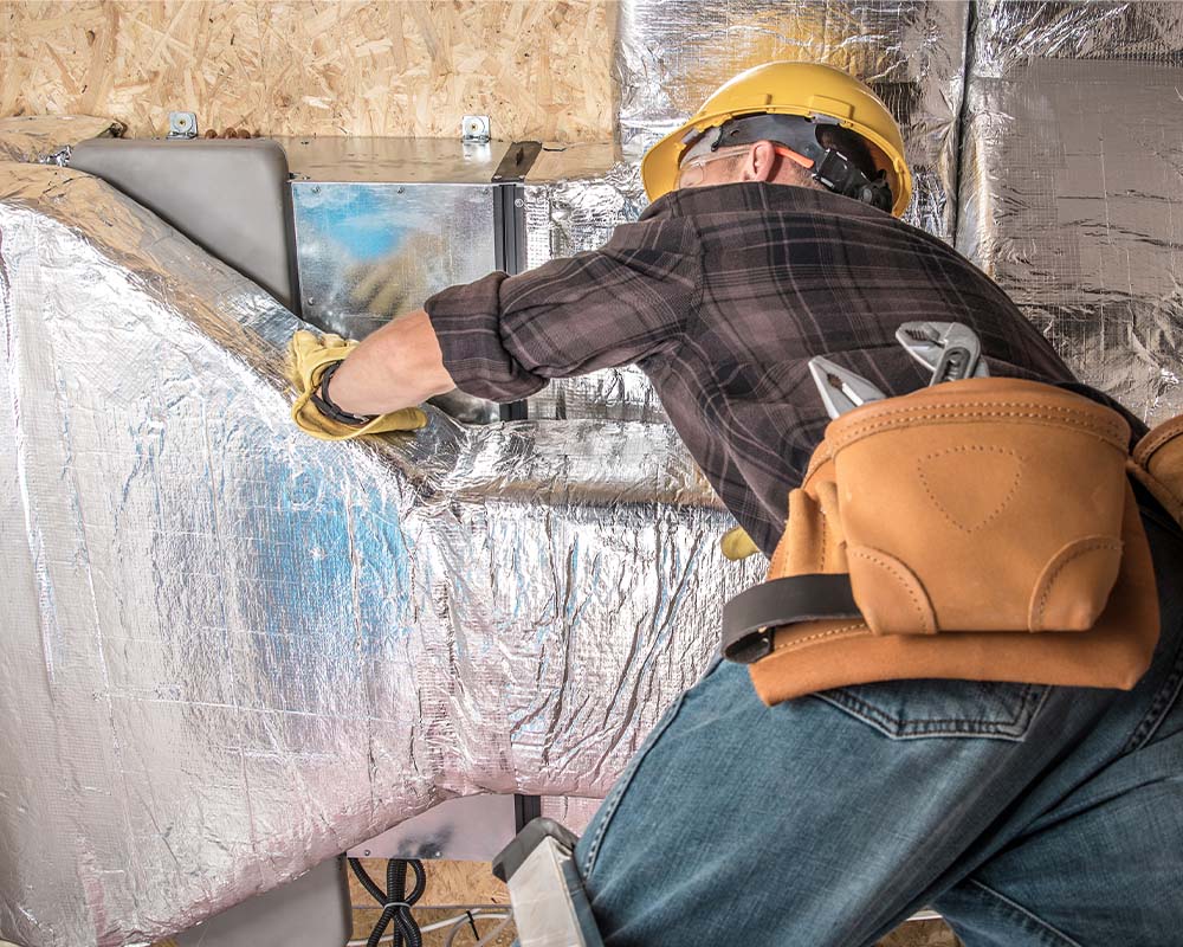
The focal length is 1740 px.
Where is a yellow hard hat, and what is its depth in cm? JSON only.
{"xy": [790, 100], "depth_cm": 181.6}
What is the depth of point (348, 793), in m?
2.116
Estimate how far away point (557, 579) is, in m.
2.005
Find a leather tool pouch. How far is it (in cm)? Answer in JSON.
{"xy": [951, 541], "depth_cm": 126.8}
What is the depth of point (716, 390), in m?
1.525
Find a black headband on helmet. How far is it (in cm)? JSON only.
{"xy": [809, 148], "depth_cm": 172.8}
